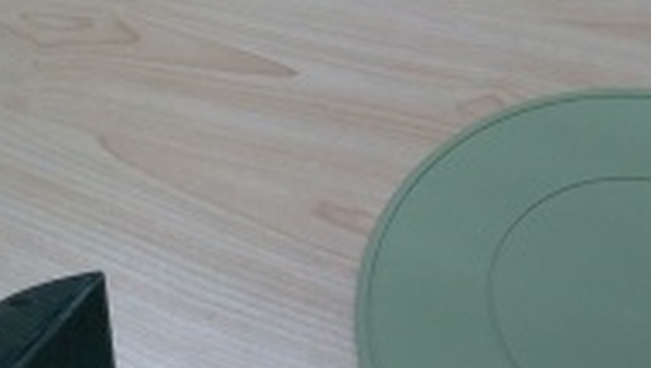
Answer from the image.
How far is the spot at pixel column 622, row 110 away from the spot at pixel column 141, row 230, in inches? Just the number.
6.4
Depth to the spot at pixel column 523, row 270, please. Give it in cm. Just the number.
21.0
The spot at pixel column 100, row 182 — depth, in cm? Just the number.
26.6
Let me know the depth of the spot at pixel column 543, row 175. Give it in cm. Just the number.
23.0
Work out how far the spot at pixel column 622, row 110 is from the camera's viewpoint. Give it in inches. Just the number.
9.5
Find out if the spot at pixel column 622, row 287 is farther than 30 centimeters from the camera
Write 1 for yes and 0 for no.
0
